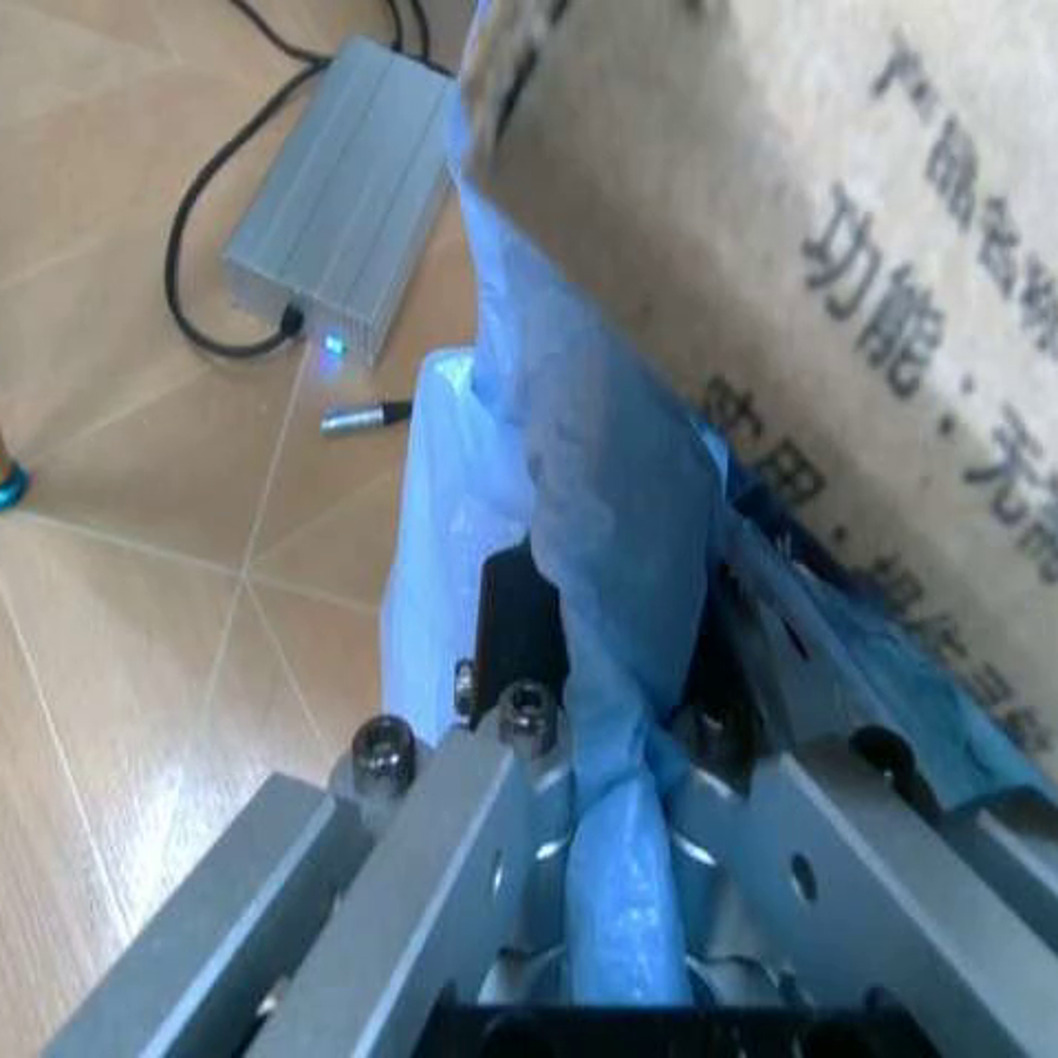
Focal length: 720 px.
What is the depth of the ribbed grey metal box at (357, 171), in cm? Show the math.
Actual size ≈ 24.2 cm
Edges: (300, 306), (406, 59)
Size in the image = sqrt((406 - 300)^2 + (306 - 59)^2) = 269 px
Depth = focal length * actual size / size in the image = 720 * 24.2 / 269 = 64.8 cm
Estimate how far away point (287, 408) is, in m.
0.587
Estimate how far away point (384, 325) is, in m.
0.606
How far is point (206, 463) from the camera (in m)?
0.559
